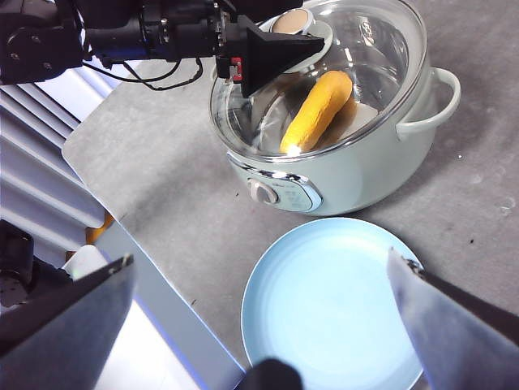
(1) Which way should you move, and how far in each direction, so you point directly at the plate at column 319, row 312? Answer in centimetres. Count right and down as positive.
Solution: [5.9, 19.0]
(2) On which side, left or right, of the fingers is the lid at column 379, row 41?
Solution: right
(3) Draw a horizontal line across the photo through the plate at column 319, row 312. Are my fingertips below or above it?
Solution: above
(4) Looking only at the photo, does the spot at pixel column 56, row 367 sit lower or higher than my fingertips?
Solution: lower
